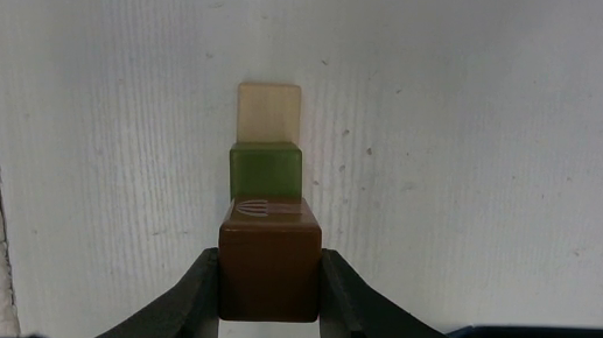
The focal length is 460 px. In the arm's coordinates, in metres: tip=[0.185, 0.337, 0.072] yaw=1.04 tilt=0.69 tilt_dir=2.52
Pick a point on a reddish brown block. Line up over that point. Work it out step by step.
Reddish brown block: at (268, 273)
Spot straight below the gripper: (273, 247)
Error right in the image: about -0.003 m
Error up in the image: about -0.002 m
Image right, in the arm's axes = (cos(yaw), sin(yaw)) = (cos(1.04), sin(1.04)) = (0.506, 0.862)
Image up, in the arm's axes = (-sin(yaw), cos(yaw)) = (-0.862, 0.506)
Move = error right * image right + error up * image up = -0.003 * (0.506, 0.862) + (-0.002) * (-0.862, 0.506) = (0.000, -0.004) m
Goal = tip + move = (0.185, 0.337) + (0.000, -0.004) = (0.185, 0.333) m
Distance to move = sqrt(0.000^2 + (-0.004)^2) = 0.004 m
Lined up before the move (within 0.02 m)? 0.004 < 0.02, so yes
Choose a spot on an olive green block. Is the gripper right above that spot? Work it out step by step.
Olive green block: at (266, 171)
Spot straight below the gripper: (273, 247)
Error right in the image: about 0.000 m
Error up in the image: about 0.018 m
Image right, in the arm's axes = (cos(yaw), sin(yaw)) = (cos(1.04), sin(1.04)) = (0.506, 0.862)
Image up, in the arm's axes = (-sin(yaw), cos(yaw)) = (-0.862, 0.506)
Move = error right * image right + error up * image up = 0.000 * (0.506, 0.862) + 0.018 * (-0.862, 0.506) = (-0.016, 0.009) m
Goal = tip + move = (0.185, 0.337) + (-0.016, 0.009) = (0.169, 0.346) m
Distance to move = sqrt((-0.016)^2 + 0.009^2) = 0.018 m
Lined up (within 0.02 m)? 0.018 < 0.02, so yes
